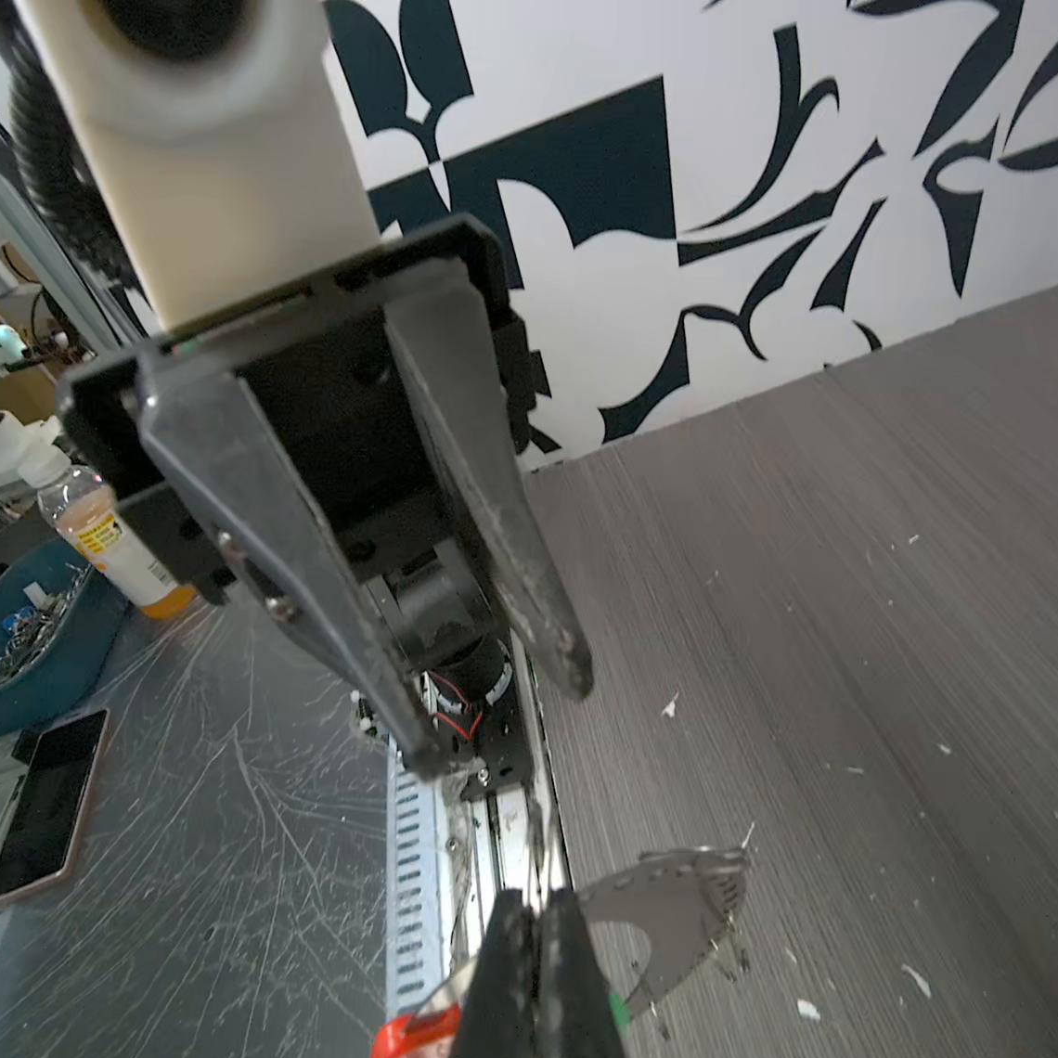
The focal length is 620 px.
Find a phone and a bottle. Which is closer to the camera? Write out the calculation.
Phone: pixel (39, 848), depth ~ 53.9 cm
Bottle: pixel (76, 500), depth ~ 61.6 cm
Comparison: 53.9 < 61.6
Closer to the camera: phone
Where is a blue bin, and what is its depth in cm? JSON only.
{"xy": [45, 690], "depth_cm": 61.6}
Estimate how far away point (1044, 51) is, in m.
0.586
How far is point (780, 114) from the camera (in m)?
0.585
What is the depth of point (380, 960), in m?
0.413
